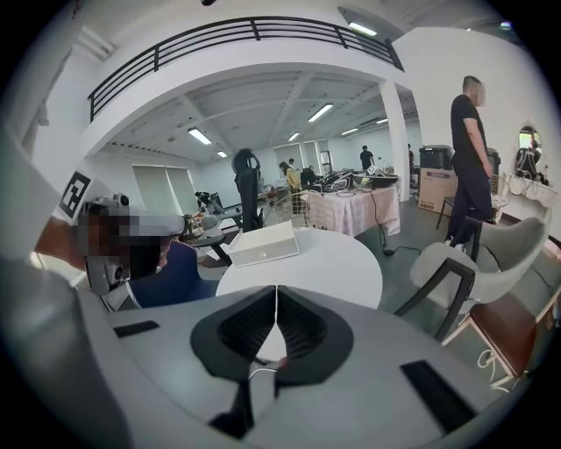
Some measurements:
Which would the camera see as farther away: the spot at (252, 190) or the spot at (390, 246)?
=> the spot at (390, 246)
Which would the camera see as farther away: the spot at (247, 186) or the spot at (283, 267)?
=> the spot at (247, 186)
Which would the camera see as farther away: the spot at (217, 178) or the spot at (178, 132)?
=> the spot at (217, 178)
